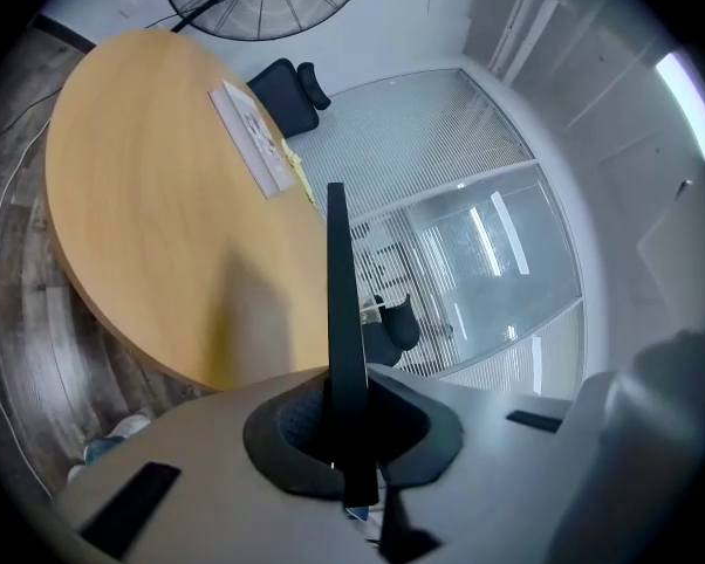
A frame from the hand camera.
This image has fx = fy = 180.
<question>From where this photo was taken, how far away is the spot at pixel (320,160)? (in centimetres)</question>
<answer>About 102.9 cm from the camera.</answer>
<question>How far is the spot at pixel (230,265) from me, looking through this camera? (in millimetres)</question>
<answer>I'd estimate 184 mm.</answer>
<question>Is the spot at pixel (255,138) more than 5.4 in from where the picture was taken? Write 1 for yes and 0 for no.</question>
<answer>1</answer>
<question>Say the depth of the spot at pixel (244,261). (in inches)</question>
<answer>8.4 in.</answer>
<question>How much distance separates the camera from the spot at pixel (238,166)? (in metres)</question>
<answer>0.251 m, roughly.</answer>
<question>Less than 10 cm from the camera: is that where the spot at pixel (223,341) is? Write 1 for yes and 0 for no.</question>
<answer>0</answer>
